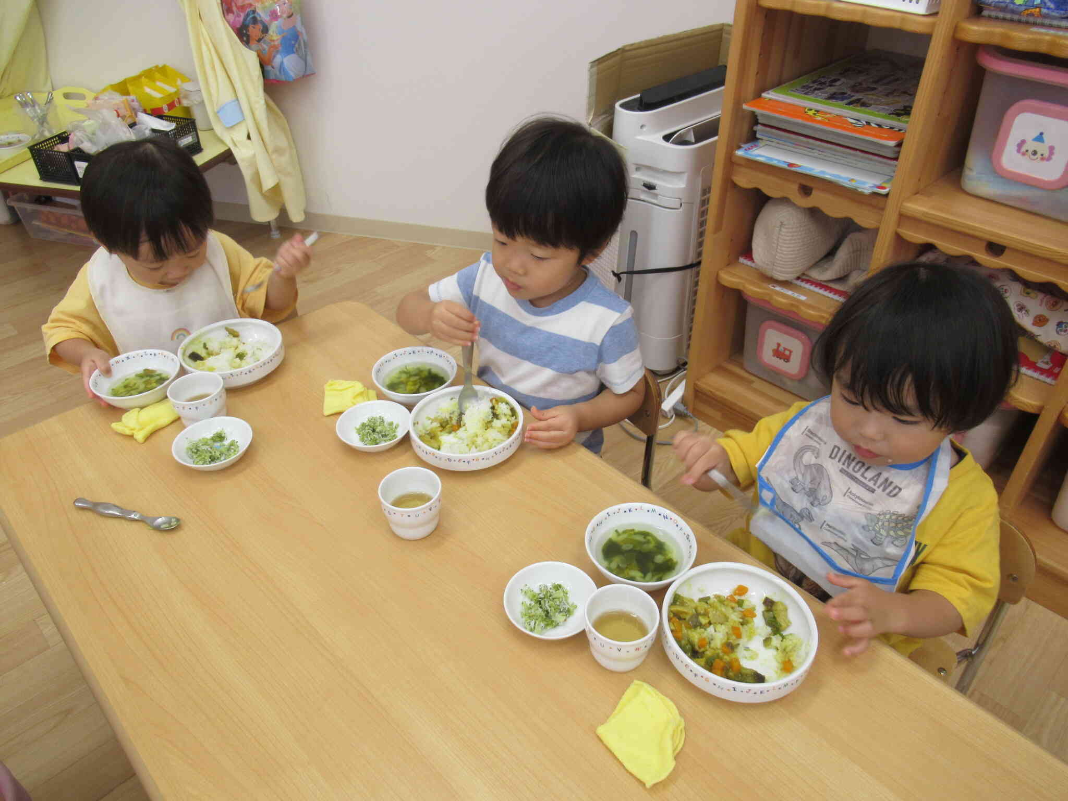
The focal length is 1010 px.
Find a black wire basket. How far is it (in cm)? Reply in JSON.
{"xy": [80, 159], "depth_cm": 224.5}
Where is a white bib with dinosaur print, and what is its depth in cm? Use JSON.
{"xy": [841, 502], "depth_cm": 117.6}
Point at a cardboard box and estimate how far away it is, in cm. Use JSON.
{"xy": [651, 68], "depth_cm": 188.6}
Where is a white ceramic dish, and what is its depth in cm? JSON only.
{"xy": [757, 593], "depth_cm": 105.9}
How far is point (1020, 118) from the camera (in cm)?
144.1
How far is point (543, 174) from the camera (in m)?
1.21
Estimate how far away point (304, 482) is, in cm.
117.2
